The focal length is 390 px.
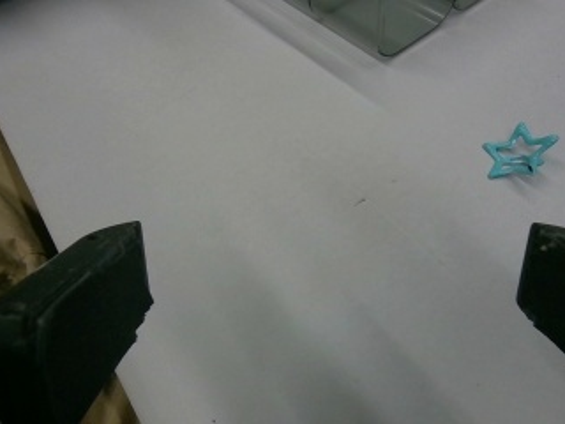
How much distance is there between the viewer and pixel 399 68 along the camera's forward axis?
0.691 feet

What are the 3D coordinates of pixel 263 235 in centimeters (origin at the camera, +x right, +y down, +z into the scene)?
(-0.8, 1.0, 16.9)

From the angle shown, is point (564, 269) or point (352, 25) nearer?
point (564, 269)

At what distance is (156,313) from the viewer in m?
0.16

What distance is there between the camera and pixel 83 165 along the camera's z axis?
21.0 cm

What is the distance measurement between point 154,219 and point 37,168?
0.276 feet

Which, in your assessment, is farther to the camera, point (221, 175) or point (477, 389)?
point (221, 175)

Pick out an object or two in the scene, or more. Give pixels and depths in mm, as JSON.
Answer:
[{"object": "star clip", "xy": [519, 152], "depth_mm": 169}]

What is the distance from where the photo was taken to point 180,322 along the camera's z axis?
0.15 m

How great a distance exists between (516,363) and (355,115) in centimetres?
13.1

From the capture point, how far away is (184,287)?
16.3cm

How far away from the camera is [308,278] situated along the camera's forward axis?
15.6 centimetres

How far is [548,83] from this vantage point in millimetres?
189

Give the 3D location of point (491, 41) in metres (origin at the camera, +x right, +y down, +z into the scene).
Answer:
(0.119, -0.097, 0.211)

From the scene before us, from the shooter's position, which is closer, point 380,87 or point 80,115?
point 380,87

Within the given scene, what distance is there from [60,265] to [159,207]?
120mm

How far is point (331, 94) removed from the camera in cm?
20.8

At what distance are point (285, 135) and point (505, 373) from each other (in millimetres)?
140
